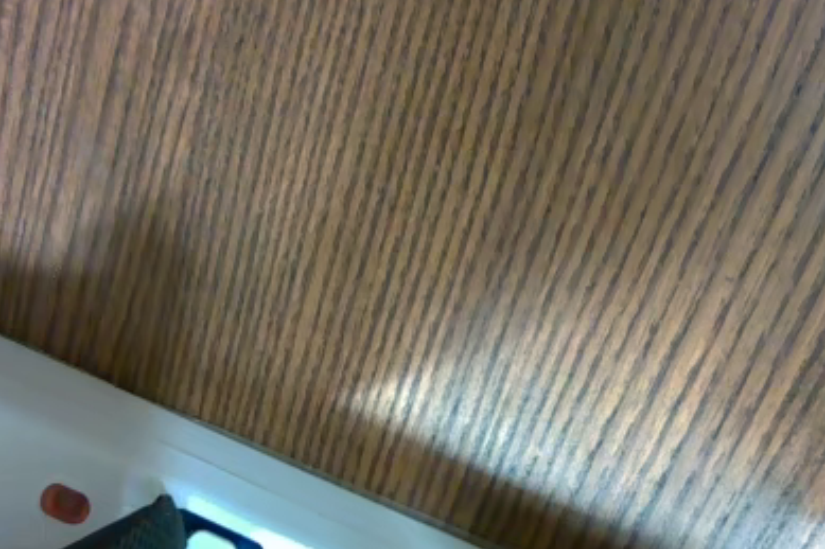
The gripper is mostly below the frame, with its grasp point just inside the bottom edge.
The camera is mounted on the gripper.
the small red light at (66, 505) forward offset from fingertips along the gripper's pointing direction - 0.7 centimeters
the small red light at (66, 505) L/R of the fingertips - left
